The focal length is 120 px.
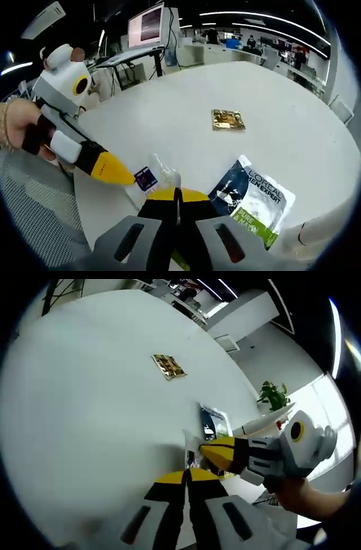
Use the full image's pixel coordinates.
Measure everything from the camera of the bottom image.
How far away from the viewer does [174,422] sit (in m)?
0.179

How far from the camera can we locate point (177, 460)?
0.152 meters

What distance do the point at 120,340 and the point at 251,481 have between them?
1.010 feet

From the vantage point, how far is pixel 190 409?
0.217 m

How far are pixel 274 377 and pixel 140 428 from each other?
117.30 inches

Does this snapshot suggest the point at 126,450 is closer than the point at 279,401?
Yes

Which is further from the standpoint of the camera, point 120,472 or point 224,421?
point 224,421

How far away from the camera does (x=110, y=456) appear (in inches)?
3.88

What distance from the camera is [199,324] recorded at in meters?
2.201

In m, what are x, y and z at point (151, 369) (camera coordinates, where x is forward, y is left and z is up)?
(0.193, 0.056, 0.078)

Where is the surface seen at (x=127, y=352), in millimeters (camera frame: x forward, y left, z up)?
(170, 96, 106)

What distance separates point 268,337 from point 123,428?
3.956m

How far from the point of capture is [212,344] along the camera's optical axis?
2.388 feet

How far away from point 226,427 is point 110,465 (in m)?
0.255

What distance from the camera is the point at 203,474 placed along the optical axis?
9.2cm

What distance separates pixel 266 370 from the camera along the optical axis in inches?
86.72

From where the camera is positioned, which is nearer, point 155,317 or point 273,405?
point 155,317
